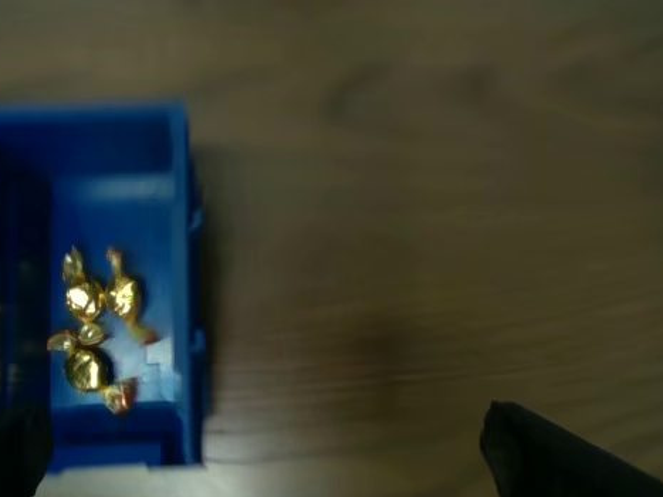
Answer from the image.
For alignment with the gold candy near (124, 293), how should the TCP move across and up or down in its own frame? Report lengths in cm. left: 8.7 centimeters, down: 6.8 centimeters
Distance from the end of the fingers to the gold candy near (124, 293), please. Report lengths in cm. 18.5 centimeters
